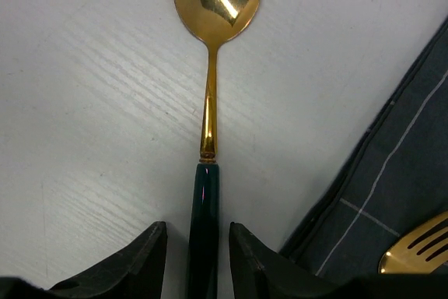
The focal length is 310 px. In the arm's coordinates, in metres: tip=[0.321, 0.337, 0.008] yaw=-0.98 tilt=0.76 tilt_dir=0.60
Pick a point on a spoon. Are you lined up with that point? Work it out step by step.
Spoon: pixel (215, 21)
Spot straight below the gripper: (196, 228)
Gap right in the picture: about 0.009 m
Gap up in the picture: about 0.095 m
Picture right, in the arm's axes = (cos(yaw), sin(yaw)) = (cos(-0.98), sin(-0.98)) = (0.557, -0.830)
Picture up, in the arm's axes = (-sin(yaw), cos(yaw)) = (0.830, 0.557)
Move = gap right * picture right + gap up * picture up = 0.009 * (0.557, -0.830) + 0.095 * (0.830, 0.557) = (0.084, 0.045) m
New position = tip + move = (0.321, 0.337) + (0.084, 0.045) = (0.405, 0.382) m
Distance to move = sqrt(0.084^2 + 0.045^2) = 0.095 m
Lined up (within 0.02 m)? 0.095 >= 0.02, so no
